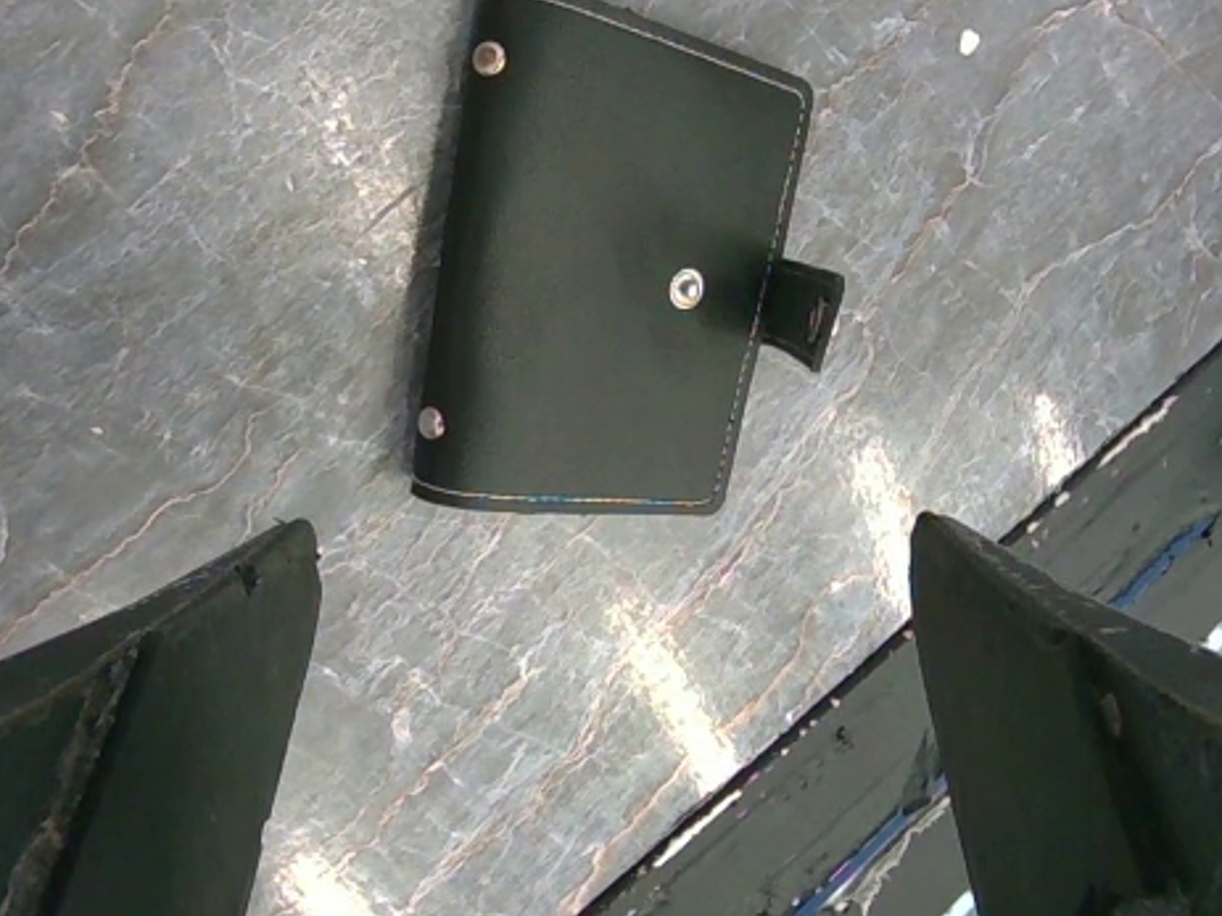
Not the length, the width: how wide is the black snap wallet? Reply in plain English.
My estimate is 8.3 cm.

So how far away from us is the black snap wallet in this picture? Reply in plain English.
Depth: 22.1 cm.

